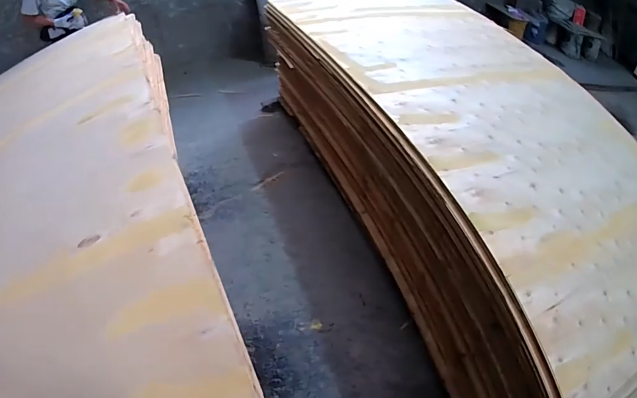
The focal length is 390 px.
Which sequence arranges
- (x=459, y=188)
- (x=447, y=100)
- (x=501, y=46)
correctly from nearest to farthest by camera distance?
1. (x=459, y=188)
2. (x=447, y=100)
3. (x=501, y=46)

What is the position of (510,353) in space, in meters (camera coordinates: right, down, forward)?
(0.500, 0.347, 0.822)

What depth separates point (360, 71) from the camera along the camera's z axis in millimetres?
1446

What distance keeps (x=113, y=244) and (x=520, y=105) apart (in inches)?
58.58

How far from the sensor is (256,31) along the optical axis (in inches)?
115.90

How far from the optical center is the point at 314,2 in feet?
6.319

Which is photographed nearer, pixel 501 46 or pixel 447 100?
pixel 447 100

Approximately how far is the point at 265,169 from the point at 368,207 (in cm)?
73.0

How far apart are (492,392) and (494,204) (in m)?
0.518

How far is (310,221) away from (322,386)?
86.8 cm

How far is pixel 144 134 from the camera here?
0.931 meters

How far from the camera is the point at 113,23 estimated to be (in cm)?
179.1

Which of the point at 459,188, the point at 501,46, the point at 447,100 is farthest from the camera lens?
the point at 501,46

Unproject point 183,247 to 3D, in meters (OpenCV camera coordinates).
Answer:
(-0.249, 0.089, 0.681)

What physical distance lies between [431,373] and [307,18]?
168.6 centimetres

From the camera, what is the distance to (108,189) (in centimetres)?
80.8

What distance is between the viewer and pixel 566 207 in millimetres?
1023

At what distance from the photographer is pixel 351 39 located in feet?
5.358

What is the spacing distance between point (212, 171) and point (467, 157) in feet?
4.889

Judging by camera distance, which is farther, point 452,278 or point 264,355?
point 264,355

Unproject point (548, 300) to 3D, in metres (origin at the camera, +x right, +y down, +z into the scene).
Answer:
(0.581, 0.211, 0.805)

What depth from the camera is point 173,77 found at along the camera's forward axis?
2.987m
